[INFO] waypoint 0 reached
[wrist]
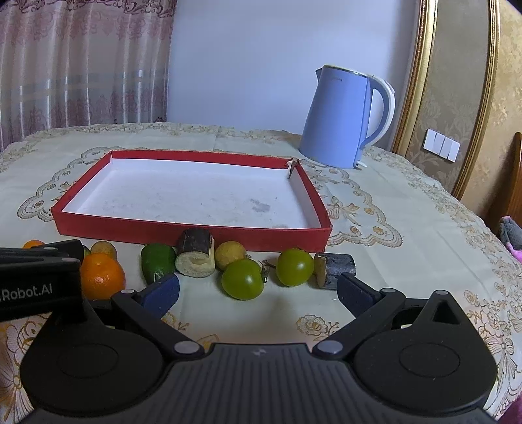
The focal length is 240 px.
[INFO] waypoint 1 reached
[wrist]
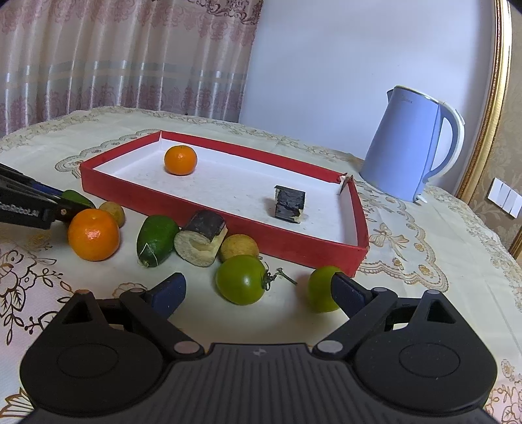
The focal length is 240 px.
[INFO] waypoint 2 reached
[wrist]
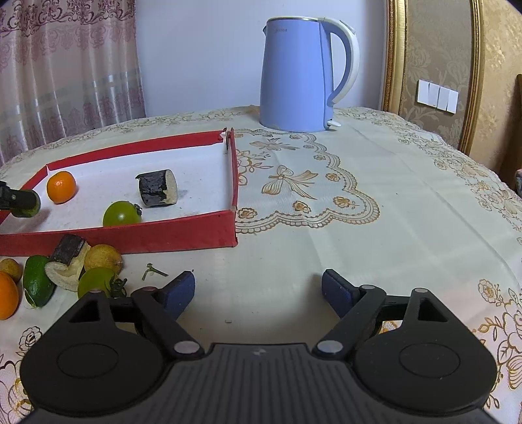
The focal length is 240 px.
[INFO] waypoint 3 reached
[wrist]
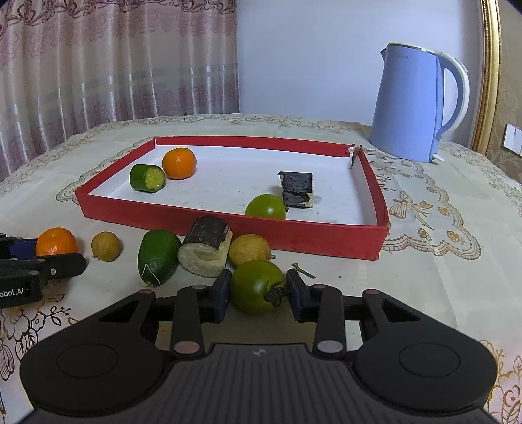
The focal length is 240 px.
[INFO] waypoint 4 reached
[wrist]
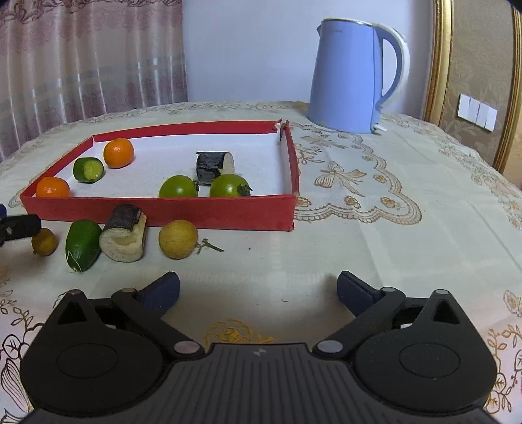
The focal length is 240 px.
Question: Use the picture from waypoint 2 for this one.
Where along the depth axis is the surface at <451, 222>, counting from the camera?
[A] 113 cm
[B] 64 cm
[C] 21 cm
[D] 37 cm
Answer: [C]

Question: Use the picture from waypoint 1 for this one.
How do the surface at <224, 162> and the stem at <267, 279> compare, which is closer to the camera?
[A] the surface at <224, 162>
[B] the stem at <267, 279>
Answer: [B]

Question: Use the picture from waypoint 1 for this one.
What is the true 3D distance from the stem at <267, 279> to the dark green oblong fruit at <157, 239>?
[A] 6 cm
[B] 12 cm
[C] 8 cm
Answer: [C]

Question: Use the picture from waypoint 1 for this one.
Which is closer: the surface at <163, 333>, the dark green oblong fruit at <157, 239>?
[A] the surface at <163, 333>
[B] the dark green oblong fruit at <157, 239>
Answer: [A]

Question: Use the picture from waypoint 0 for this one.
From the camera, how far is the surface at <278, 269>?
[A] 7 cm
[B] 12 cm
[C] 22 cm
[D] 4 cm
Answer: [C]

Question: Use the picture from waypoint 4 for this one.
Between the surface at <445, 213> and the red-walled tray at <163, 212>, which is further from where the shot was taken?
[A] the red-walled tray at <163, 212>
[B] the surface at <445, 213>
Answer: [B]

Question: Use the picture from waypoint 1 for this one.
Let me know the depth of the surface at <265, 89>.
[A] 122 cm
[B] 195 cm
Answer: [A]

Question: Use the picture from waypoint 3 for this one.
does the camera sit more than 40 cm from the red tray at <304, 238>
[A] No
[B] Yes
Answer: [A]

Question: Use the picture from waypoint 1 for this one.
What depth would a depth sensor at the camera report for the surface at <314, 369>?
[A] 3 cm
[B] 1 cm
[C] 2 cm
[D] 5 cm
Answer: [D]

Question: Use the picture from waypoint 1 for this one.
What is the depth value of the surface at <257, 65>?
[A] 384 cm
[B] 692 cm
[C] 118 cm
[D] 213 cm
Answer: [C]

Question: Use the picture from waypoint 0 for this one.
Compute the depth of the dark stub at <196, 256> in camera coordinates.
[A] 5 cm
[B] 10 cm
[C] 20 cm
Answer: [C]

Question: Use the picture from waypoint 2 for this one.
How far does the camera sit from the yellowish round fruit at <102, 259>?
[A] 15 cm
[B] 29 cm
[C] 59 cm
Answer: [A]

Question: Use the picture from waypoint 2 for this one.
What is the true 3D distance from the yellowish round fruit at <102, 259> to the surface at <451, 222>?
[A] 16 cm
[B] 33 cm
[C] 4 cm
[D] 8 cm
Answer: [B]

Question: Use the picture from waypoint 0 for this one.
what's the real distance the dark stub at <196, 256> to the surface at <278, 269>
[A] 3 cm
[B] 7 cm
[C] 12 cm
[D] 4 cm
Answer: [B]

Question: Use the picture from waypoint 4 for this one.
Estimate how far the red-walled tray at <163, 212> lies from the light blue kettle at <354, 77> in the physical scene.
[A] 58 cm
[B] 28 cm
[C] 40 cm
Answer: [C]

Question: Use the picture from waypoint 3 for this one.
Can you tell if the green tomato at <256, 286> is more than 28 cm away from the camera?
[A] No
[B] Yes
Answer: [A]

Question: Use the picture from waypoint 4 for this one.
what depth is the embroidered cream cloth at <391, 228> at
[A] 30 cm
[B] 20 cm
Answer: [B]

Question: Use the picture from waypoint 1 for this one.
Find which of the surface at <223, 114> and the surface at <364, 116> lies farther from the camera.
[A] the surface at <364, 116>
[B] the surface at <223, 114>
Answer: [B]

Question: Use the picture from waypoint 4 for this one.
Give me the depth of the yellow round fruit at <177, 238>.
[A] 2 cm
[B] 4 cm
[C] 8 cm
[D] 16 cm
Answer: [D]

